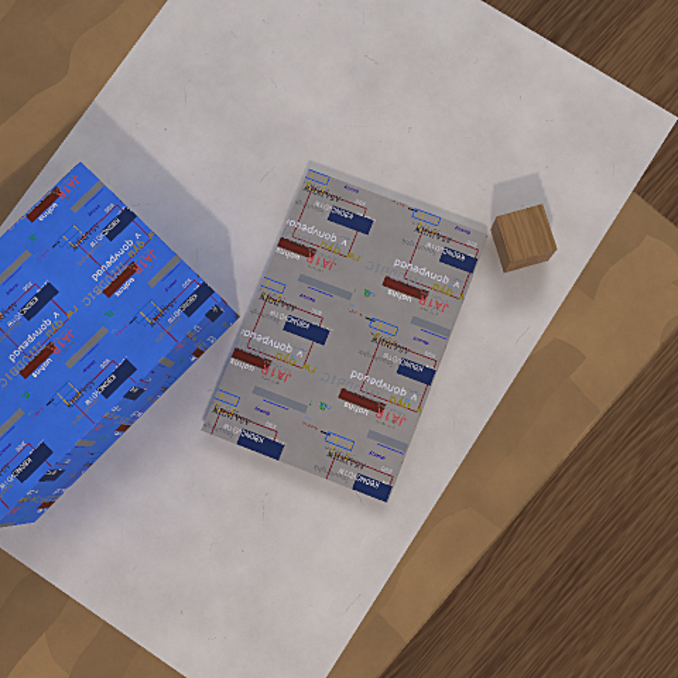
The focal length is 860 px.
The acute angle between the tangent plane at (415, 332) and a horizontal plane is 0°.
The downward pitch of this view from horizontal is 81°.
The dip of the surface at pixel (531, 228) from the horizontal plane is 0°.
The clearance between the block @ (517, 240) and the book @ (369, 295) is 0.5 cm.
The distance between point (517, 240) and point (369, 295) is 11.2 cm.
